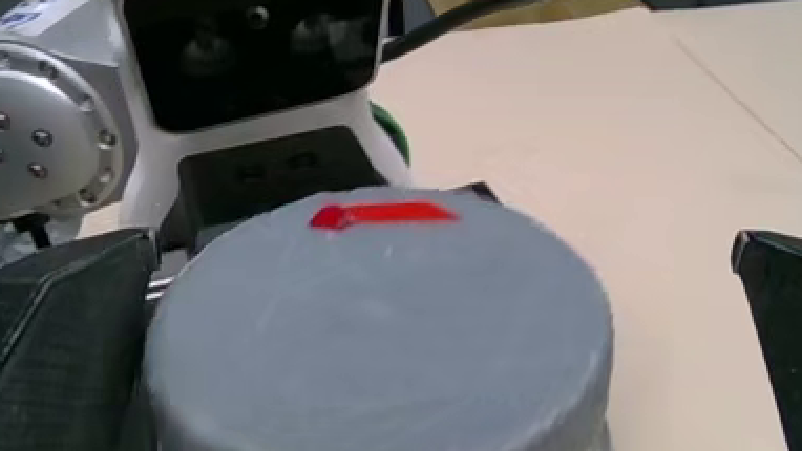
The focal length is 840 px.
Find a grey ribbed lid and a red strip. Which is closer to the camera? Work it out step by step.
Grey ribbed lid: pixel (389, 384), depth ≈ 7.1 cm
Red strip: pixel (332, 217), depth ≈ 9.3 cm
Compare the depths: 7.1 < 9.3
Closer to the camera: grey ribbed lid
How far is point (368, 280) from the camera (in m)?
0.083
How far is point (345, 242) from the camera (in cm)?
8.9
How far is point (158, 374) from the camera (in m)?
0.073
